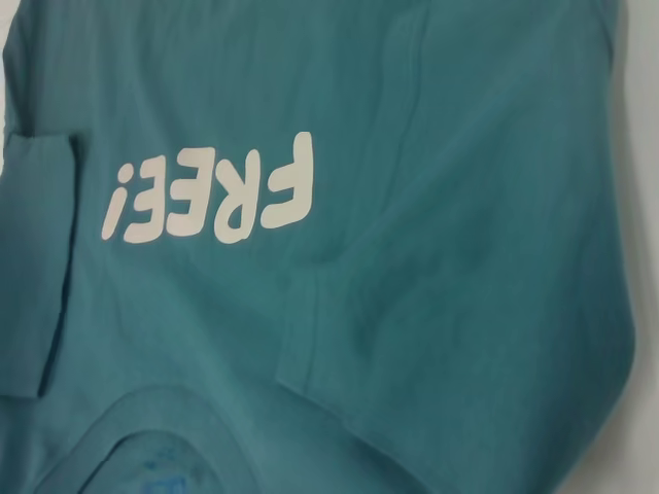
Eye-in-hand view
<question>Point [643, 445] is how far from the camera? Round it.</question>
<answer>20 cm.</answer>
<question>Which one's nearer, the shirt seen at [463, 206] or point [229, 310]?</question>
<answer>The shirt seen at [463, 206].</answer>
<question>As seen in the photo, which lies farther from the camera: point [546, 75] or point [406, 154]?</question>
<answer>Point [406, 154].</answer>
